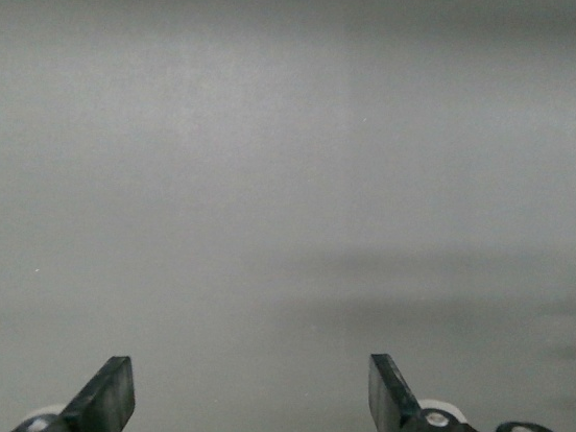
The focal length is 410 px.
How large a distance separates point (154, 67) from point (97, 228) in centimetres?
23.1

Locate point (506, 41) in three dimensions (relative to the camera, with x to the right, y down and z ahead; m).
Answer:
(0.276, -0.221, 0.522)

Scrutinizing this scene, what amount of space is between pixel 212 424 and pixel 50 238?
1.178ft

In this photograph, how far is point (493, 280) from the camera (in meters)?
0.563

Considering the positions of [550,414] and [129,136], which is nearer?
[129,136]

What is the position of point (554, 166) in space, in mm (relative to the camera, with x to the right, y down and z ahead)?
(353, -65, 542)

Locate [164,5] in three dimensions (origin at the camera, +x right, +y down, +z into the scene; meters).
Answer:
(-0.158, -0.267, 0.516)

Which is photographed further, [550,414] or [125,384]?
[550,414]

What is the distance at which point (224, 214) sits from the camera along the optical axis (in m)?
0.551

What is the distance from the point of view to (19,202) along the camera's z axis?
0.548 m

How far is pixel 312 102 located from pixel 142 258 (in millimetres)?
314

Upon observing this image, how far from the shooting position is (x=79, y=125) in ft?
1.754

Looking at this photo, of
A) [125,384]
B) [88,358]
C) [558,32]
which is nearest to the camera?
[125,384]

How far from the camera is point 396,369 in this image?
13.5 cm

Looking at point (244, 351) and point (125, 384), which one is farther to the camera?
point (244, 351)

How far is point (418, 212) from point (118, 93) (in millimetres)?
430

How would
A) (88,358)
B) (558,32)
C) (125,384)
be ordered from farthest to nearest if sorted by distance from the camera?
(88,358) → (558,32) → (125,384)

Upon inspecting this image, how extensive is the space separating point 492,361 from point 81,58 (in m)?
0.701

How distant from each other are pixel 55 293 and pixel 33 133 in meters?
0.226

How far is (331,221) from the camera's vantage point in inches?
21.74

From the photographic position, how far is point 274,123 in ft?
1.755

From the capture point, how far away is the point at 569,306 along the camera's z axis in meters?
0.568

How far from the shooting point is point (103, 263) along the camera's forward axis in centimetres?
56.0
